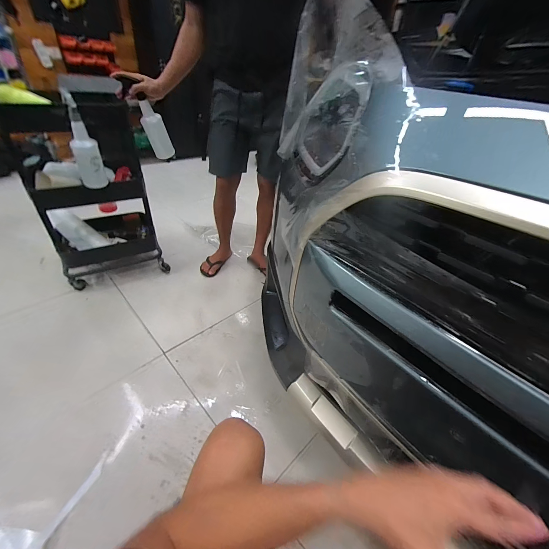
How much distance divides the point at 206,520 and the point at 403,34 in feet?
3.883

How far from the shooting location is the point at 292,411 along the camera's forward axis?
0.957 metres

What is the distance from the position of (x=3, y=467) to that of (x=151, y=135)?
4.219 feet

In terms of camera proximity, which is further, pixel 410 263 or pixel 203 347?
pixel 203 347

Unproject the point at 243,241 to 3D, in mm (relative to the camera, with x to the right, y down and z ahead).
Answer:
(-192, -201, 1632)

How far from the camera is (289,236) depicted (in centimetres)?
58.2

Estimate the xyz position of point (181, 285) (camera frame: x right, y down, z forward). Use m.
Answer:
(-0.511, 0.058, 1.464)

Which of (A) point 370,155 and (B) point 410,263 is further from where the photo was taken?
(A) point 370,155

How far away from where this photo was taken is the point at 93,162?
1.008 m

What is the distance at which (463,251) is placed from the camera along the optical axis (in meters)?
0.306

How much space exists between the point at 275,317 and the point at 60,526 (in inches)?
29.86

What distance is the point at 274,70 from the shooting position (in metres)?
0.953

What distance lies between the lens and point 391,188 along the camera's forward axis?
35.8 cm

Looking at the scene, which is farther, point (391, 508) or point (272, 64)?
point (272, 64)

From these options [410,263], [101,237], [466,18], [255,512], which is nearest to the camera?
[255,512]

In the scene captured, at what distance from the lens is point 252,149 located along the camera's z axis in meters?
1.243

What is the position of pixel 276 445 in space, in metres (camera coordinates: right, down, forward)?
(0.005, 0.554, 0.863)

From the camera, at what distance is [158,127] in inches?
44.92

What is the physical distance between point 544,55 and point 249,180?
1.233 meters

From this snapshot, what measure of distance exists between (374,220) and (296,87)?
552 mm

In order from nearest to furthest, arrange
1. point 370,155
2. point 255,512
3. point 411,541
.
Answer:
1. point 411,541
2. point 255,512
3. point 370,155

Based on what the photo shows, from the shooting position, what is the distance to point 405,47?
809 mm

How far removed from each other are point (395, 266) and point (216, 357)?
0.937 meters
